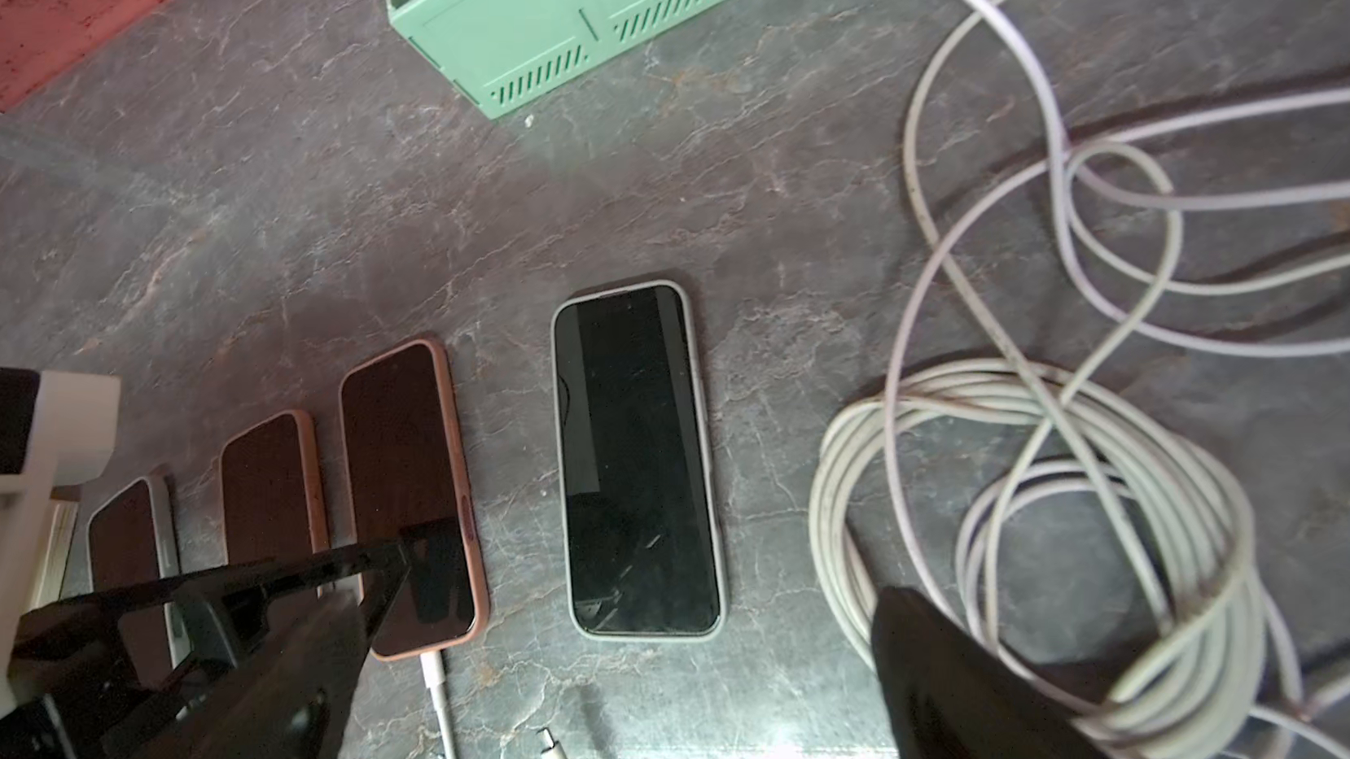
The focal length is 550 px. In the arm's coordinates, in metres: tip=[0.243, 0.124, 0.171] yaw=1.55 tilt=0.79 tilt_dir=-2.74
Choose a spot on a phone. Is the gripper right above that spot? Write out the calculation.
Phone: at (642, 537)
Where the gripper would land: (755, 527)
Error right in the picture ~ -0.049 m
Error up in the picture ~ -0.005 m
Picture right, in the arm's axes = (cos(yaw), sin(yaw)) = (cos(1.55), sin(1.55)) = (0.021, 1.000)
Picture up, in the arm's axes = (-sin(yaw), cos(yaw)) = (-1.000, 0.021)
Move = error right * picture right + error up * picture up = -0.049 * (0.021, 1.000) + (-0.005) * (-1.000, 0.021) = (0.004, -0.049) m
Goal = tip + move = (0.243, 0.124) + (0.004, -0.049) = (0.247, 0.075) m
Distance to move = sqrt(0.004**2 + (-0.049)**2) = 0.049 m
Lined up (within 0.02 m)? 0.049 >= 0.02, so no
